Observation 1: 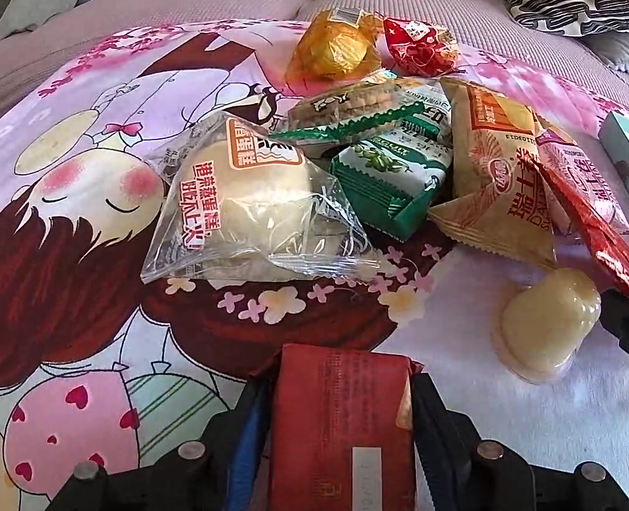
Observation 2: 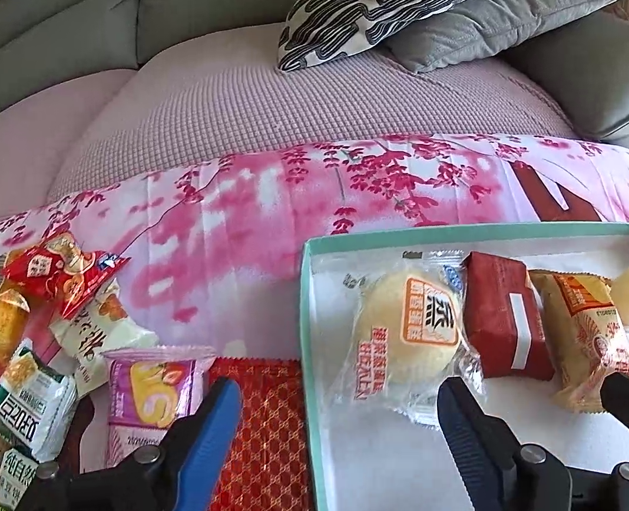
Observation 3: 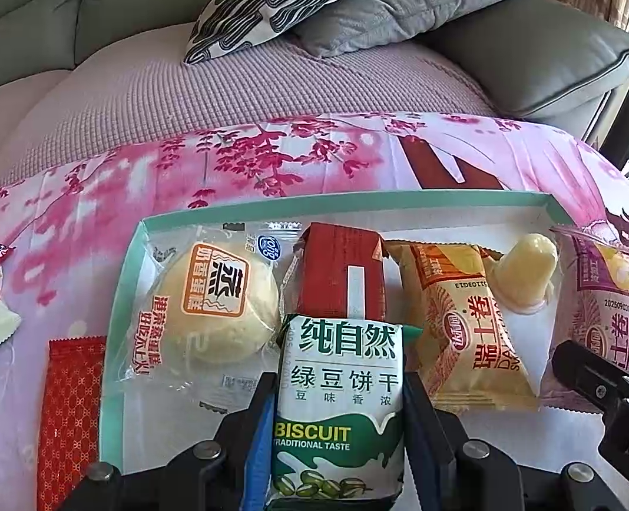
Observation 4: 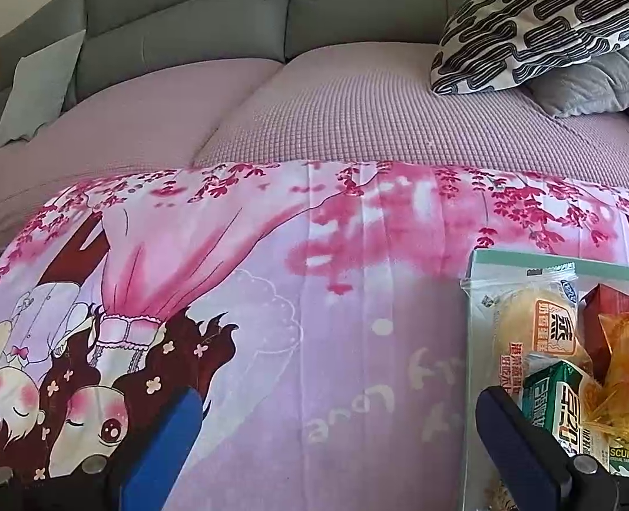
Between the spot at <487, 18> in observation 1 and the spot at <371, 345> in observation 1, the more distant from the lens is the spot at <487, 18> in observation 1.
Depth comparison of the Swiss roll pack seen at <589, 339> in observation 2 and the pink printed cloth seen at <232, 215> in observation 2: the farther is the pink printed cloth.
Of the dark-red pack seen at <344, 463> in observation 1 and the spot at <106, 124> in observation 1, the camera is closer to the dark-red pack seen at <344, 463> in observation 1.
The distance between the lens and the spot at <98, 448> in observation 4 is 20 centimeters.
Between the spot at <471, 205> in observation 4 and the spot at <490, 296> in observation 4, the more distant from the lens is the spot at <471, 205> in observation 4.
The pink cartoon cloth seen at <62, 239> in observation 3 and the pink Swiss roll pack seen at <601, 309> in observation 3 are 34 centimeters apart.
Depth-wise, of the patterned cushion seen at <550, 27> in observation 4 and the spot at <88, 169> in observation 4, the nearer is the patterned cushion seen at <550, 27> in observation 4.
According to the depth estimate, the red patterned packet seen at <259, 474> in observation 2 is 14 centimeters from the camera.
